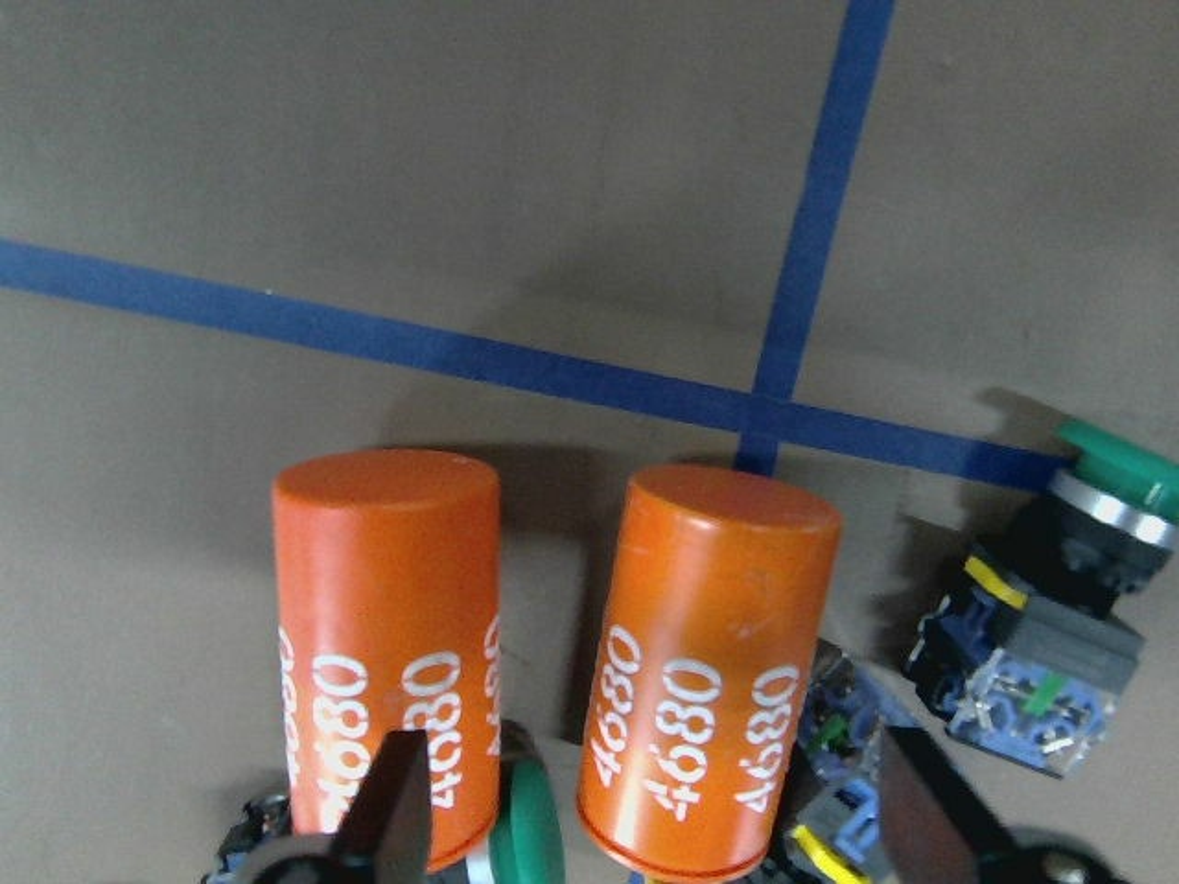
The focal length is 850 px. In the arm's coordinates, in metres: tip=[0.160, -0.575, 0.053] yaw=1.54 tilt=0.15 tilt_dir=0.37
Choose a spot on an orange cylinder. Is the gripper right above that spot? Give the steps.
Orange cylinder: at (726, 553)
Where the gripper would land: (651, 714)
Offset right in the image ~ 0.014 m
Offset up in the image ~ 0.034 m
Image right, in the arm's axes = (cos(yaw), sin(yaw)) = (cos(1.54), sin(1.54)) = (0.031, 1.000)
Image up, in the arm's axes = (-sin(yaw), cos(yaw)) = (-1.000, 0.031)
Move = offset right * image right + offset up * image up = 0.014 * (0.031, 1.000) + 0.034 * (-1.000, 0.031) = (-0.034, 0.015) m
Goal = tip + move = (0.160, -0.575) + (-0.034, 0.015) = (0.126, -0.560) m
Distance to move = sqrt((-0.034)**2 + 0.015**2) = 0.037 m
Lined up (within 0.02 m)? 0.037 >= 0.02, so no
